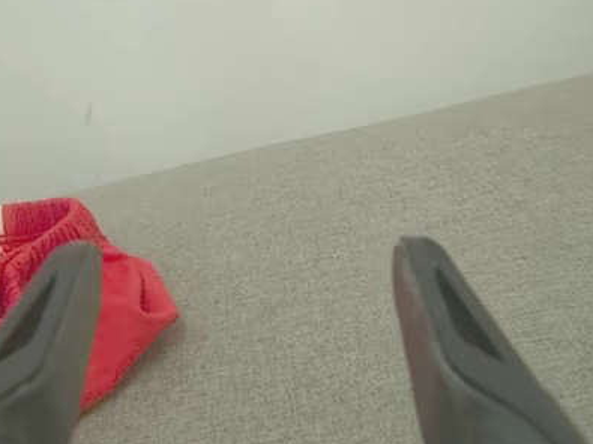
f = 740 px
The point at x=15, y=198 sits 61.8 cm from the camera.
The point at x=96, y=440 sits 24.3 cm from the camera.
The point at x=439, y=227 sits 31.6 cm from the camera.
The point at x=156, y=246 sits 35.2 cm from the camera.
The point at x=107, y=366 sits 25.4 cm from the camera.
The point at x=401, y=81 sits 59.1 cm from the camera.
